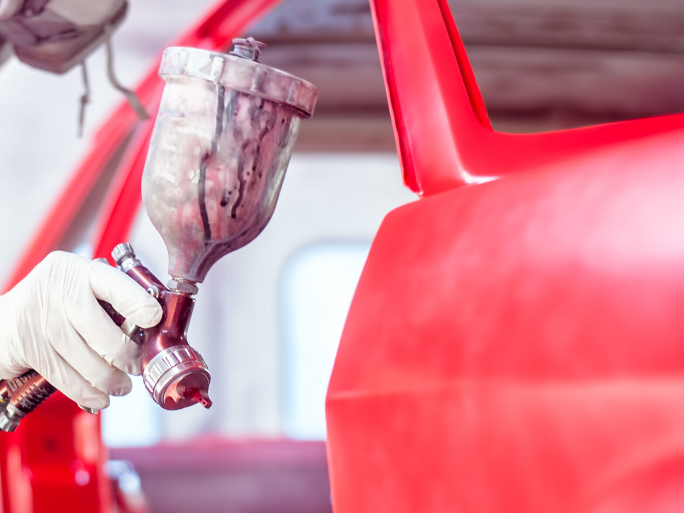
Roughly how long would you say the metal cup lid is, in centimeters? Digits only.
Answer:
9.7
